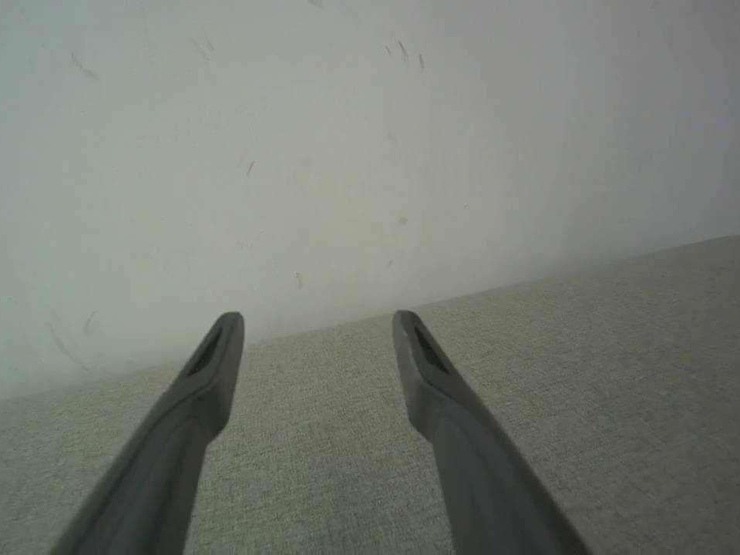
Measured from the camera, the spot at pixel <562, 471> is 17.6 cm away.
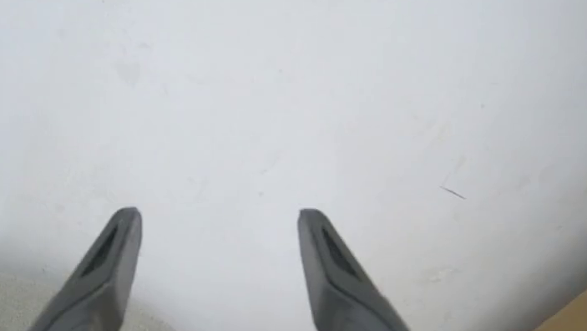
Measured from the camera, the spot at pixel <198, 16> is 34.5 cm away.
